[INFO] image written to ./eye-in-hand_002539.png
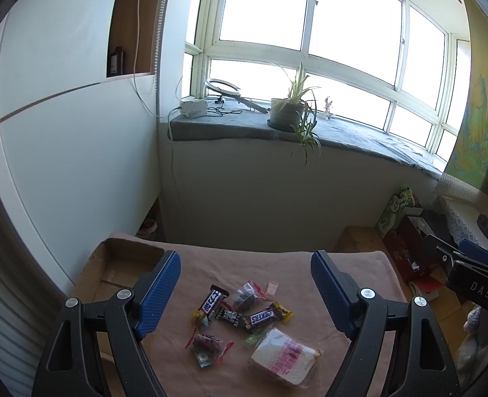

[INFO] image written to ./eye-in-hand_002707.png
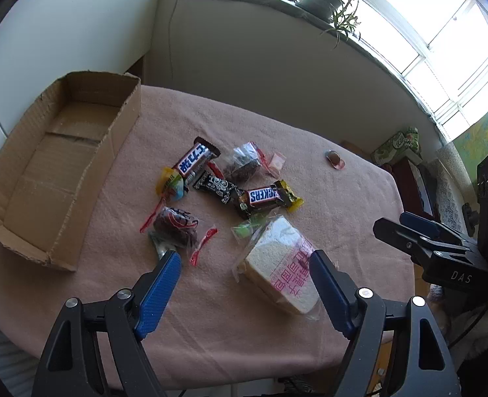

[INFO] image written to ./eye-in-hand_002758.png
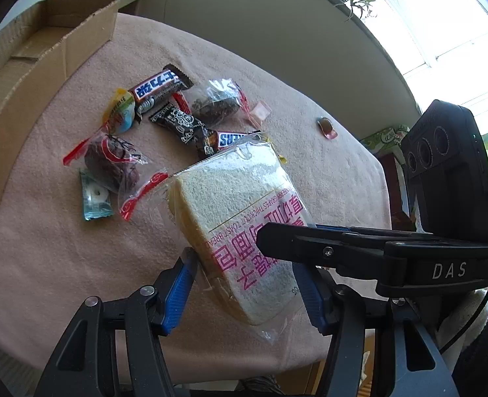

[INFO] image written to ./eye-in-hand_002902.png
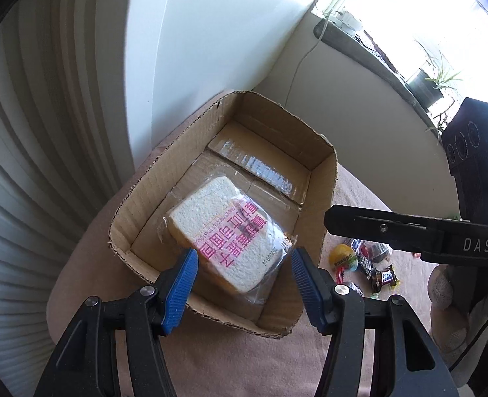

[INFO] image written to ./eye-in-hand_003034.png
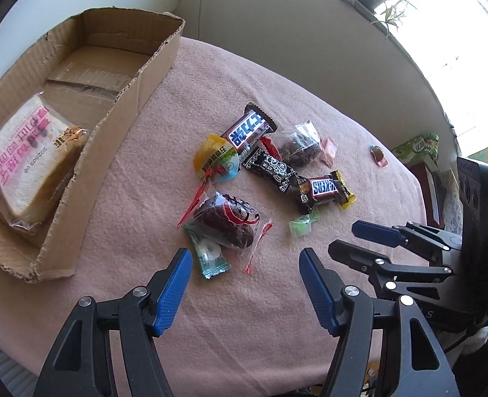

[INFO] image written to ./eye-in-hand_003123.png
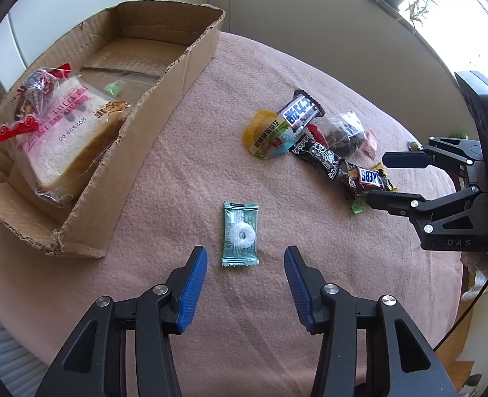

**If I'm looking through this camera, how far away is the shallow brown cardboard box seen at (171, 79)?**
110 millimeters

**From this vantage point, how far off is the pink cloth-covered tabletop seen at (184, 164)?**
150 millimeters

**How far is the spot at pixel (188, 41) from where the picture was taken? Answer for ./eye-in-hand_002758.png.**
202 millimeters

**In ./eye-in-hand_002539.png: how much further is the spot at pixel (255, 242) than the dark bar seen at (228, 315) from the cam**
695 millimeters

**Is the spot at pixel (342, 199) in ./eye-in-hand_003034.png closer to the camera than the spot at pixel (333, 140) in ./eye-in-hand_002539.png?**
yes

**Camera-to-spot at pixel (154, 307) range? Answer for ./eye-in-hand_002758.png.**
67 millimeters

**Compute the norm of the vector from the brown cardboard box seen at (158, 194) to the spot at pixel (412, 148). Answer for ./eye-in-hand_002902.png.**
874 millimeters

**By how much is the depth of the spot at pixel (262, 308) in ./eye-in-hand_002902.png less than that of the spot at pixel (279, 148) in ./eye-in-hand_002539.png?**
563 millimeters

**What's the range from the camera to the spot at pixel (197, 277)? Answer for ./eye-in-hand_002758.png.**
100 millimeters

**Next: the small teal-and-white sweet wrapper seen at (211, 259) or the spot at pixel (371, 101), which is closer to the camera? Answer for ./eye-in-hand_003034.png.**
the small teal-and-white sweet wrapper seen at (211, 259)

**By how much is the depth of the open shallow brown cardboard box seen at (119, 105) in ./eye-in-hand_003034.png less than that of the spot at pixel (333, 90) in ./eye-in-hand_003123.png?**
136 millimeters

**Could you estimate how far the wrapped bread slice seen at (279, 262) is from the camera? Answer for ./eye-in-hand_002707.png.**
205 millimeters

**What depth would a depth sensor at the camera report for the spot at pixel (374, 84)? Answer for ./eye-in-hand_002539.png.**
1182 millimeters

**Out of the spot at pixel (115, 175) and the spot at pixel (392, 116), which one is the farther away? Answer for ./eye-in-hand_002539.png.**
the spot at pixel (392, 116)

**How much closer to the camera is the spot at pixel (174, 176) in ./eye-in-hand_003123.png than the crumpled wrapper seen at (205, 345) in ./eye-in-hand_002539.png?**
117 millimeters

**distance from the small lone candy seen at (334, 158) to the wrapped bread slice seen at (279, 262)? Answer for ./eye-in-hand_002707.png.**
249 millimeters

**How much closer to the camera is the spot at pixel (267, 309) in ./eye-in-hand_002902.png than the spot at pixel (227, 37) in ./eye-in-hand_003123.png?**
29 millimeters

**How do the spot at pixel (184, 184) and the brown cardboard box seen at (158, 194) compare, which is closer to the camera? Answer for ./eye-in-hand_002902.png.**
the brown cardboard box seen at (158, 194)

